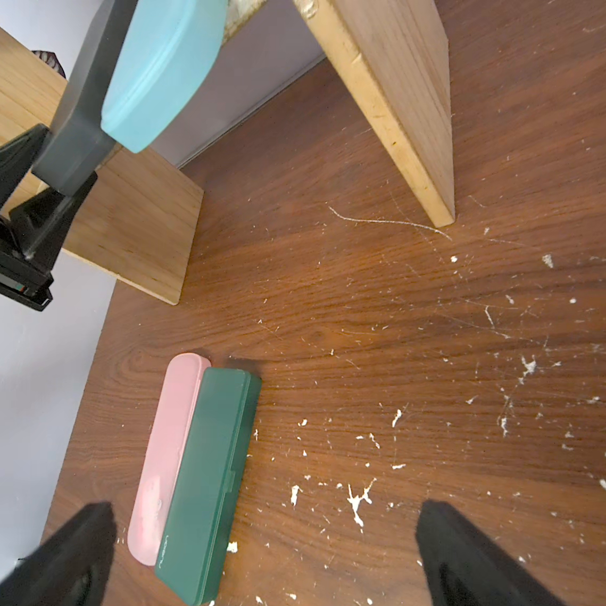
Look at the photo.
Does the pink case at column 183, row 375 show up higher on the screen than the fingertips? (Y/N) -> Y
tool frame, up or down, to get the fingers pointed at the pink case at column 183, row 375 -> down
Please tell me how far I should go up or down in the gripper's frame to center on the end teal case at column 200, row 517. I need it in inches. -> down: 8.5 in
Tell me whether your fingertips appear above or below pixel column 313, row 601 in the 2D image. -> above
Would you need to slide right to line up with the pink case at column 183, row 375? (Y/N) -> N
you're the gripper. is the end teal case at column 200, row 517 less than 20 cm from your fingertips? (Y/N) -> N
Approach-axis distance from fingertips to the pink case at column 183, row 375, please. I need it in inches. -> 12.2 in
